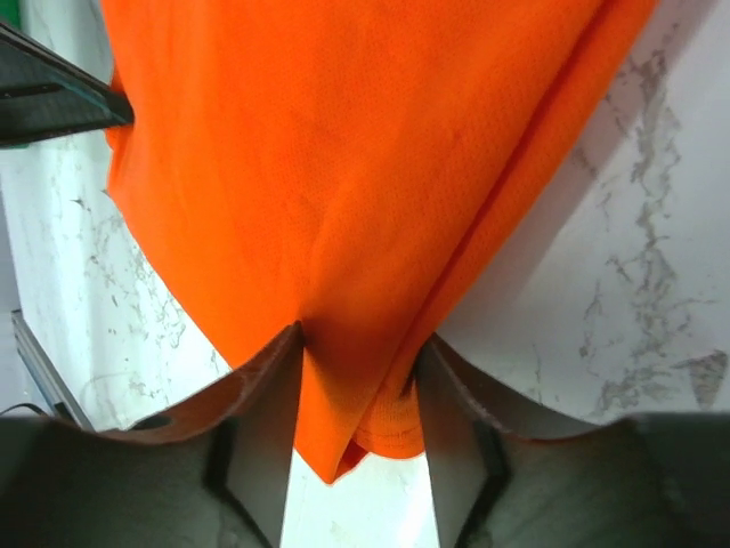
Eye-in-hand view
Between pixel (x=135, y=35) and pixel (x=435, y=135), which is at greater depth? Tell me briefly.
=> Pixel (x=135, y=35).
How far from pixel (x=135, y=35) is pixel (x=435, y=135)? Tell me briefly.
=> About 18.2 cm apart.
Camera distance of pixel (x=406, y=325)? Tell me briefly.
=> Roughly 14.0 cm from the viewpoint.
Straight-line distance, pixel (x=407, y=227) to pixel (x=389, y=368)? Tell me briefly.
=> roughly 4.7 cm
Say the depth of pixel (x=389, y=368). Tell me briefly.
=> 14.8 cm from the camera.
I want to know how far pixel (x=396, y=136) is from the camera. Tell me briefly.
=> About 13.3 cm from the camera.
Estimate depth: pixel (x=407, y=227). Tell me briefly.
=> Estimated at 13.3 cm.
